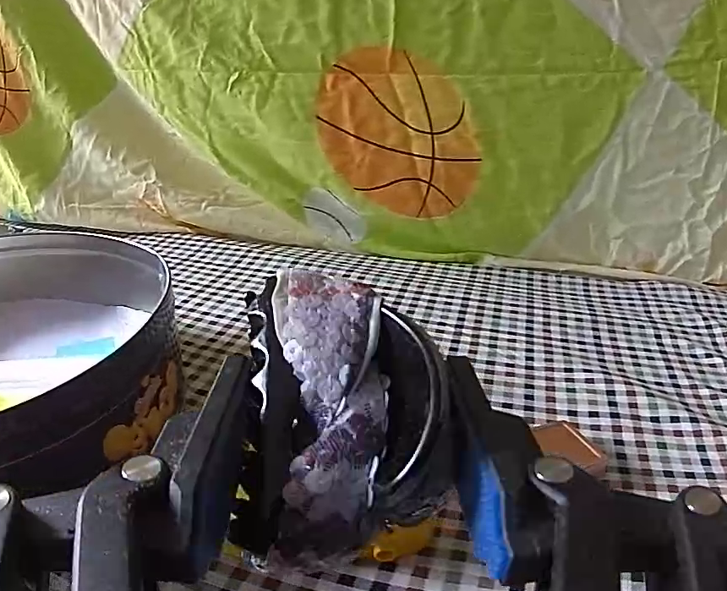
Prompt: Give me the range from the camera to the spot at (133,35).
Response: 18 in

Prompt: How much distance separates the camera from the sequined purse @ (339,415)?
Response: 4 in

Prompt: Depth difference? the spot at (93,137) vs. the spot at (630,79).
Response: 5 in

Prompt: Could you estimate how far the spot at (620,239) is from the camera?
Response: 18 in

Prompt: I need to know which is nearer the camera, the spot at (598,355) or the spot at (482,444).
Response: The spot at (482,444)

